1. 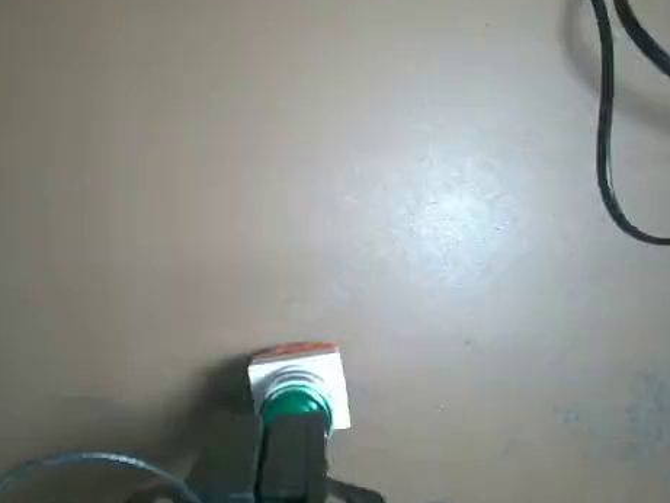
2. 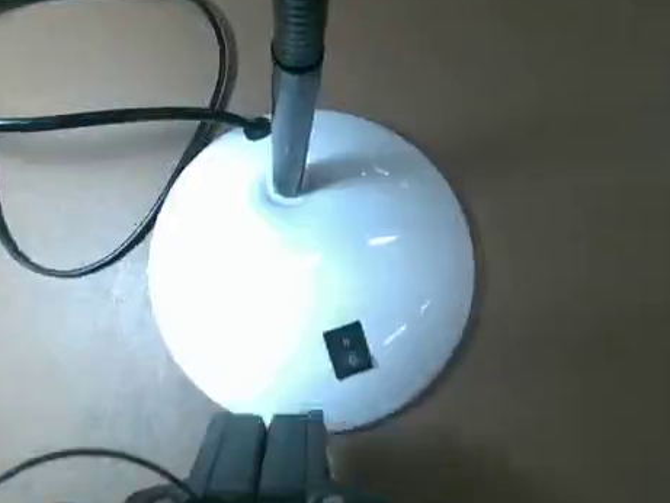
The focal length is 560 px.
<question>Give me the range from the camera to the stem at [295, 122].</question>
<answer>about 0.152 m</answer>
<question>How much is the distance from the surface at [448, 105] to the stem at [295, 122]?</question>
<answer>about 0.135 m</answer>
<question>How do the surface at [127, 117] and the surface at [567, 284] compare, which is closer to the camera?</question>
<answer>the surface at [127, 117]</answer>
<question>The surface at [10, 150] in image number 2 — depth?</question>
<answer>about 0.245 m</answer>
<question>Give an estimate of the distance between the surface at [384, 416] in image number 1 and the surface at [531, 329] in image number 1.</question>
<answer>about 0.080 m</answer>
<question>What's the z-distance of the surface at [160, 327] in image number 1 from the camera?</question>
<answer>about 0.261 m</answer>
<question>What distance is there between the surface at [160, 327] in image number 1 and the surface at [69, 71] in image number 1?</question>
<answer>about 0.127 m</answer>
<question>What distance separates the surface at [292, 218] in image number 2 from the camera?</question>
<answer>about 0.235 m</answer>
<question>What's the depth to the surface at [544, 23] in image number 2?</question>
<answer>about 0.277 m</answer>
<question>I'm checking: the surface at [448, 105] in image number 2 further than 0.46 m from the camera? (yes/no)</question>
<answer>no</answer>
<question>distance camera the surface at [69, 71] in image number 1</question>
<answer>about 0.255 m</answer>
